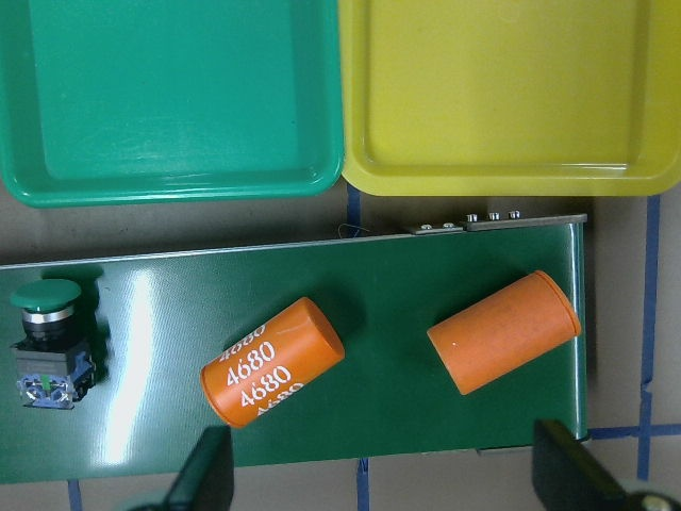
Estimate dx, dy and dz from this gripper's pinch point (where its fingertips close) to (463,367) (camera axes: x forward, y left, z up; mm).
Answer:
(147, -62, -12)

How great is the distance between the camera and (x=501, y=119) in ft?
1.24

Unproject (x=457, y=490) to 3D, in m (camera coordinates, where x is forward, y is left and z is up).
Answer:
(0.420, -0.094, -0.204)

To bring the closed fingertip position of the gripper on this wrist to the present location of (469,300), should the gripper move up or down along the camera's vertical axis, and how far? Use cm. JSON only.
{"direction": "up", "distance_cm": 2.7}

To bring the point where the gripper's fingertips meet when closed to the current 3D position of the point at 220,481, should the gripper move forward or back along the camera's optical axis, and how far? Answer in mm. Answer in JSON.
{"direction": "back", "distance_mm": 28}

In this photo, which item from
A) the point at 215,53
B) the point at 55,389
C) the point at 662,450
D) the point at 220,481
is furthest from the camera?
the point at 662,450

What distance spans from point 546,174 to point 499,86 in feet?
0.25

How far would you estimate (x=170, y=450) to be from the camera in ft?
1.12

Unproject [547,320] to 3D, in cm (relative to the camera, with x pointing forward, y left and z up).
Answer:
(30.4, -12.4, -4.3)

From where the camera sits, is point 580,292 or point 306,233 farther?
point 306,233

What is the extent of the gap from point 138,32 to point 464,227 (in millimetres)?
278

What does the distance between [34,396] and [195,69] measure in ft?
0.82

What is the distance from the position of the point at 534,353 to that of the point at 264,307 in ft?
0.58

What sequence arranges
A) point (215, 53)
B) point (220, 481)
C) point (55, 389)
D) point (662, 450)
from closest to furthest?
point (220, 481) < point (55, 389) < point (215, 53) < point (662, 450)

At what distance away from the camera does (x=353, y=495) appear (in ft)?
1.38

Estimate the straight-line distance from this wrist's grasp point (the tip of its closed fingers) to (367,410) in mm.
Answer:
185

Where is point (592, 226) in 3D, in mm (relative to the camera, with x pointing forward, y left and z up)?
(391, -195, 21)

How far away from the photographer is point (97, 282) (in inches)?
12.87

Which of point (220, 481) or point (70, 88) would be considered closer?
point (220, 481)

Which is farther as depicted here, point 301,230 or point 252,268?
point 301,230

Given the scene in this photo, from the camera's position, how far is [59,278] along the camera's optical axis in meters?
0.33

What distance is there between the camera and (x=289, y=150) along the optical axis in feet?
1.23

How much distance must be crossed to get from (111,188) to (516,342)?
30.2 cm

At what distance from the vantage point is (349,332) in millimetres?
332

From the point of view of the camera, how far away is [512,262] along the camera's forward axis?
32.8 centimetres

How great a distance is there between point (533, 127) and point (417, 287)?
16.2cm

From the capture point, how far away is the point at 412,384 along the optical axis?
33.7 centimetres
